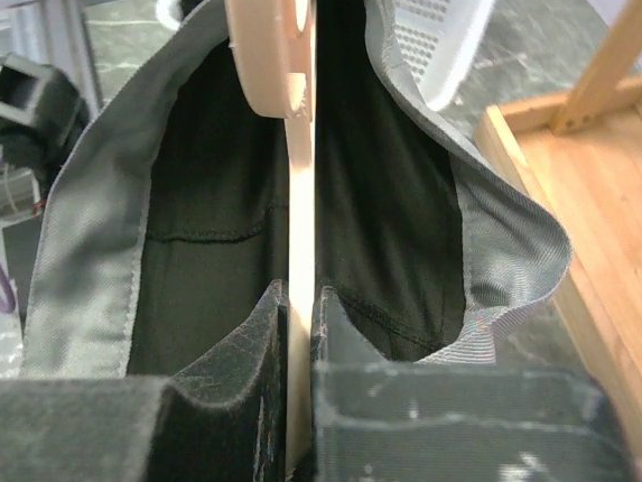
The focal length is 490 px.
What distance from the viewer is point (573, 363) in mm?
494

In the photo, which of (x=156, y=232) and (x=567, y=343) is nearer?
(x=156, y=232)

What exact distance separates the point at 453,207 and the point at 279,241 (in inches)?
2.77

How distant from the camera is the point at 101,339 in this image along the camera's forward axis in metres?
0.20

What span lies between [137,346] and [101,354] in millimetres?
14

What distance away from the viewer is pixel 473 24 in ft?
1.77

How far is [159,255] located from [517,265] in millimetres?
146

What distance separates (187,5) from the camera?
55.0cm

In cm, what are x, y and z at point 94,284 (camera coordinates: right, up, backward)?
(-9.4, -1.8, -20.3)

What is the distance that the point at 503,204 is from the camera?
178 millimetres

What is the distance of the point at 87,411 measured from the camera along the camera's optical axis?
0.106ft

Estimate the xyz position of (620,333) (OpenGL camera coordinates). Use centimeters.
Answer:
(31.4, -9.7, -50.3)

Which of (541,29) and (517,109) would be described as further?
(541,29)

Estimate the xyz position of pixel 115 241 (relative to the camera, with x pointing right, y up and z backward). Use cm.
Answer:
(-8.6, 0.0, -20.5)

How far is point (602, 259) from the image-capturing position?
53.5 centimetres

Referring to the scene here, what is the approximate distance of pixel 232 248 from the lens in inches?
8.18

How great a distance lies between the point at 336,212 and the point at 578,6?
2.330 feet

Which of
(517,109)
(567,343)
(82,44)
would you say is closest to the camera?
(567,343)

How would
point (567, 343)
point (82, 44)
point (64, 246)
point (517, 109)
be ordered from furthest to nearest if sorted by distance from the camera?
point (82, 44) → point (517, 109) → point (567, 343) → point (64, 246)

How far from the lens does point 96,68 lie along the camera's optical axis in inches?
25.08

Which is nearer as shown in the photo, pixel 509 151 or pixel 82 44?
pixel 509 151

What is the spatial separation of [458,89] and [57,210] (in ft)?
1.83

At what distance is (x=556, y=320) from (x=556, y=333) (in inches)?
0.57
